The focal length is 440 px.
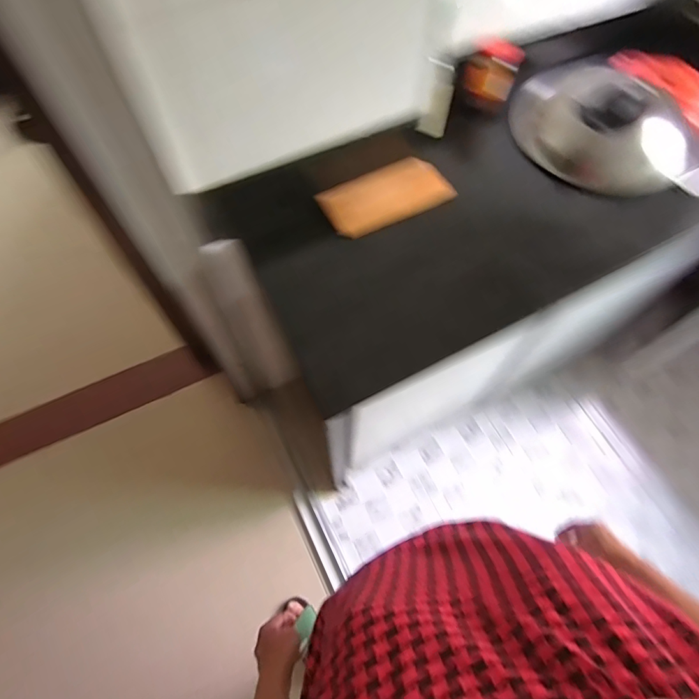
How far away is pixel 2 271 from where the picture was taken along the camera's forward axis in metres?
1.91

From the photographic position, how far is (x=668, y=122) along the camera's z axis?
2.802 feet

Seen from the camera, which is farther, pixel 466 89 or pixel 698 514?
pixel 698 514

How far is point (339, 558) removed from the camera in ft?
4.13

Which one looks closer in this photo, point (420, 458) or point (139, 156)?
point (139, 156)

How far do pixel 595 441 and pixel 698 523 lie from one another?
334 millimetres

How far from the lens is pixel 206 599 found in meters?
1.83

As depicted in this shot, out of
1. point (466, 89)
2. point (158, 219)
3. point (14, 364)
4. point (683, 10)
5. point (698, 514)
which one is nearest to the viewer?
point (158, 219)

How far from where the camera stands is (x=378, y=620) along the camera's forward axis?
12.95 inches

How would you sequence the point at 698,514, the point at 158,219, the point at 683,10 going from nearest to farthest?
the point at 158,219 → the point at 683,10 → the point at 698,514

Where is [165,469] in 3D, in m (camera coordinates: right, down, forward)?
(-0.811, 0.516, 1.961)

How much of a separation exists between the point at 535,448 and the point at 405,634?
123.5 cm

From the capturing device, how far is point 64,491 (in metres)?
1.67

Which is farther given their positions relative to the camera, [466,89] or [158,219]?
[466,89]

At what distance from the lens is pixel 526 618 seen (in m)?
0.29

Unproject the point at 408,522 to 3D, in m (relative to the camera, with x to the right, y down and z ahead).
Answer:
(0.168, 0.491, 1.311)

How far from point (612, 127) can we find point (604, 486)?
1026 millimetres

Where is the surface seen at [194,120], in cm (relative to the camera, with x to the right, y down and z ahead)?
(-21.5, -31.9, 57.9)

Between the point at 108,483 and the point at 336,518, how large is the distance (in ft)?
3.43

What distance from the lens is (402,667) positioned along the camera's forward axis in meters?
0.29

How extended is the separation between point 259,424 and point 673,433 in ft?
4.35

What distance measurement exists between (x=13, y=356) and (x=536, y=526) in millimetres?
2169

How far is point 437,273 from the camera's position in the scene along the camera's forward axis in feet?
2.51
